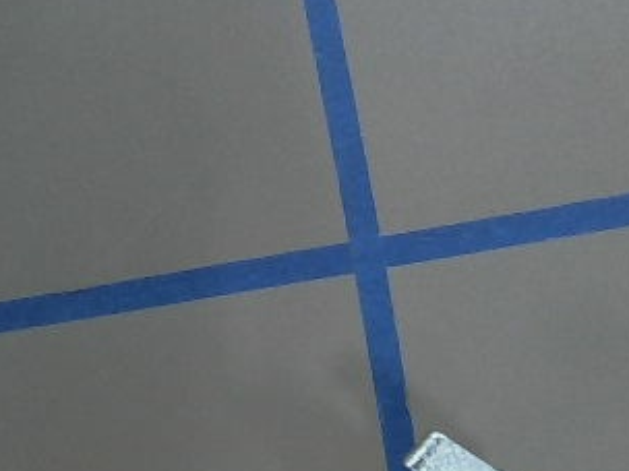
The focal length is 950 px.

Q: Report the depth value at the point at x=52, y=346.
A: 0.307 m
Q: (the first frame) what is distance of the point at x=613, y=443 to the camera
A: 0.293 m
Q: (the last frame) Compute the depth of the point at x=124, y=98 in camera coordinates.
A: 0.313 m
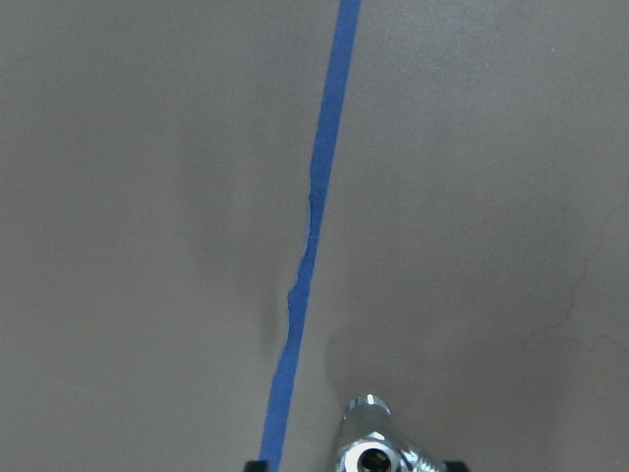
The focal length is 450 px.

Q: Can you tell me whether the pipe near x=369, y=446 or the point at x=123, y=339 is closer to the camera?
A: the pipe near x=369, y=446
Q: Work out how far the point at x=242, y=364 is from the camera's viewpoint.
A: 0.210 m
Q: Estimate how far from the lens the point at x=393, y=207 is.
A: 0.209 m
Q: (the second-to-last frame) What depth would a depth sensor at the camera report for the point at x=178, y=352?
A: 0.304 m
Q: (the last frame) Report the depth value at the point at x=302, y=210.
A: 0.212 m
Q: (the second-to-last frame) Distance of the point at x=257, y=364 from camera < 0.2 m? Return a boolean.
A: false
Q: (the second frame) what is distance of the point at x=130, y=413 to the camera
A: 0.213 m
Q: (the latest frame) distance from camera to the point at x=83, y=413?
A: 0.215 m
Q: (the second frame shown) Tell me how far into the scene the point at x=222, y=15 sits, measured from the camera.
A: 0.221 m
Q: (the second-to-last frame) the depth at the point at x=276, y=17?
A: 0.311 m
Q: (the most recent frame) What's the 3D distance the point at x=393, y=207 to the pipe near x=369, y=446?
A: 0.102 m
